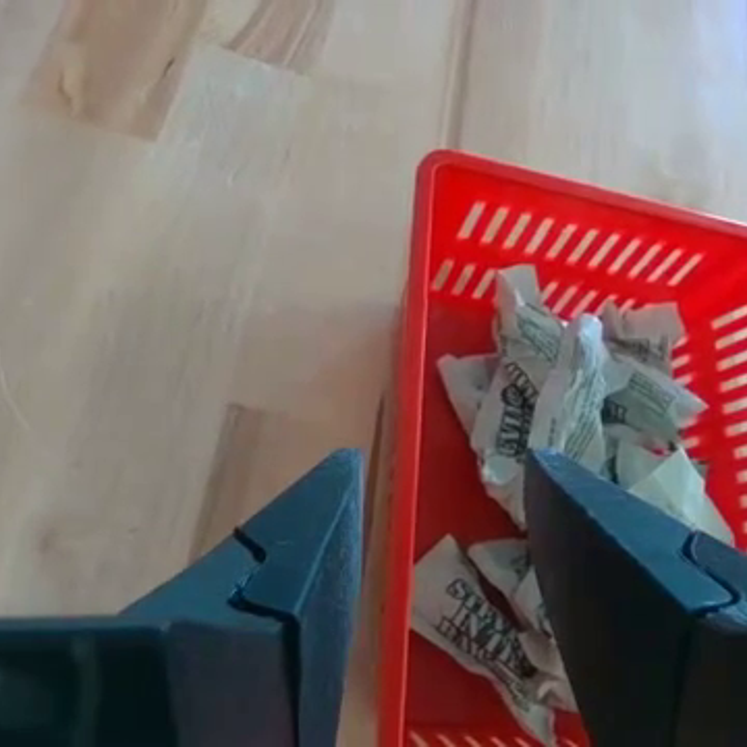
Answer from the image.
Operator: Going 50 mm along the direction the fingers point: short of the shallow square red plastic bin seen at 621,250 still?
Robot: yes
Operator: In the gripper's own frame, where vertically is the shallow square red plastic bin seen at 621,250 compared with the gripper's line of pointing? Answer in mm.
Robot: Moving 19 mm up aligns it.
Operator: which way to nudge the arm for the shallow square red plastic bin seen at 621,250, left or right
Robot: Right, judging by the image.
